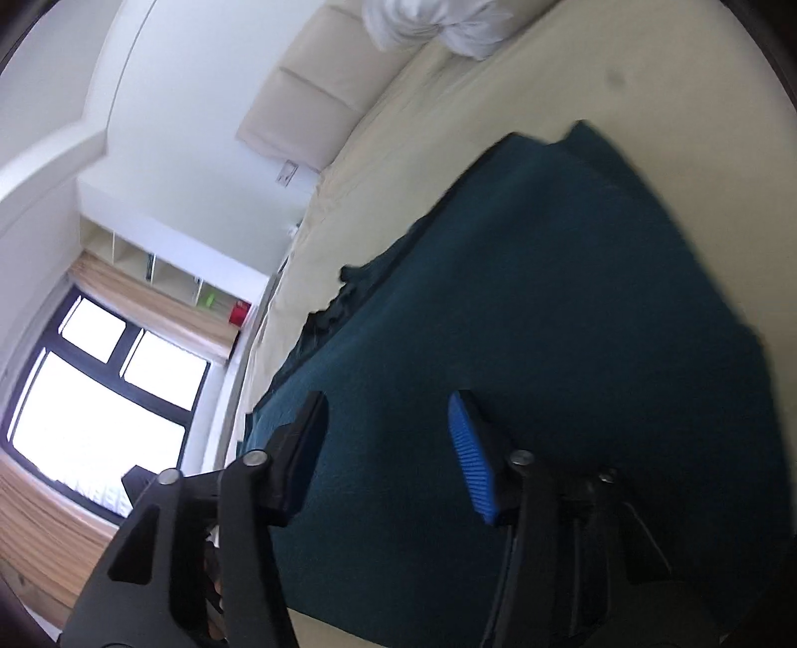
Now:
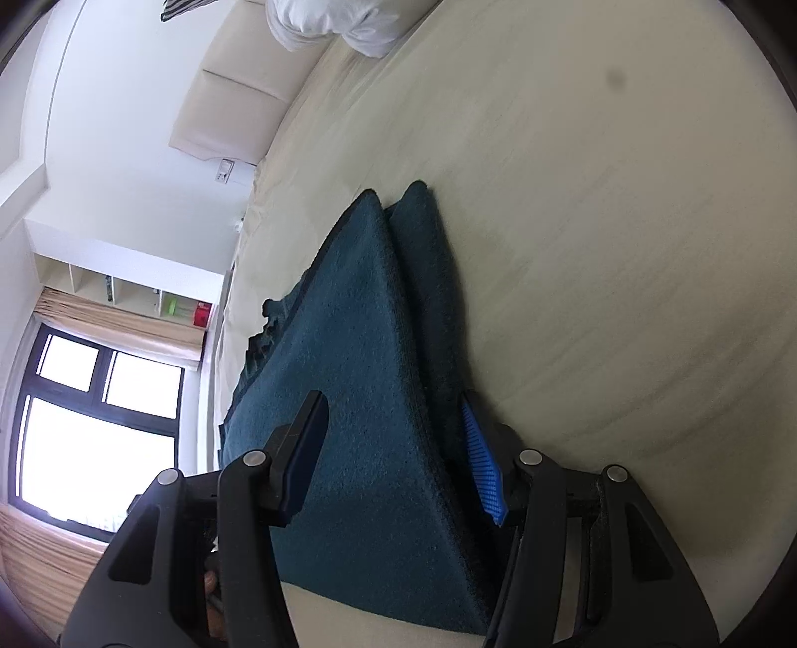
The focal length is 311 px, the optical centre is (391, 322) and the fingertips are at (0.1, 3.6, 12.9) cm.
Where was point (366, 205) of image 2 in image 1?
[520, 140]
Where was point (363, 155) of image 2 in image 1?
[492, 117]
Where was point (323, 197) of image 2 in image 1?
[435, 158]
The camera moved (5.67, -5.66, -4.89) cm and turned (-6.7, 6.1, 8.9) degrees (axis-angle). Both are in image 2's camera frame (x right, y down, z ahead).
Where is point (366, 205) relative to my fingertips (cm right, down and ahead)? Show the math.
Match in image 1: (520, 140)
Lens distortion: too large to triangulate
Depth: about 18.5 cm
Right of the camera: about -1.5 cm
Down from the camera: about -7.3 cm
Offset = (right, down, depth) - fingertips = (-1.5, -7.3, 18.5) - (0.1, 3.6, 12.9) = (-1.6, -10.9, 5.6) cm
Would the fingertips close on that exact spot? no
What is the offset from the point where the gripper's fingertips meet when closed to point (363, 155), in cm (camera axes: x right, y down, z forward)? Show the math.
Match in image 1: (492, 117)
Lens distortion: too large to triangulate
Depth: about 23.4 cm
Right of the camera: about -2.3 cm
Down from the camera: about -14.0 cm
Offset = (right, down, depth) - fingertips = (-2.3, -14.0, 23.4) - (0.1, 3.6, 12.9) = (-2.4, -17.6, 10.5) cm
Would the fingertips close on that exact spot? no
